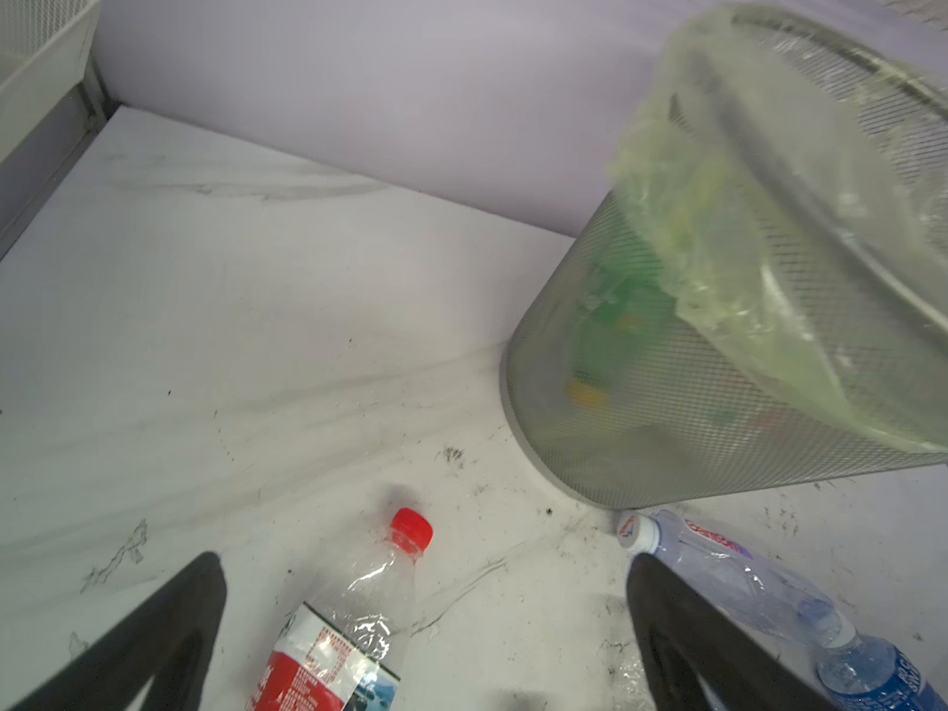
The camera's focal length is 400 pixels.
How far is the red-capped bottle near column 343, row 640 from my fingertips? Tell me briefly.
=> Right now, the red-capped bottle near column 343, row 640 is 0.196 metres from the gripper tips.
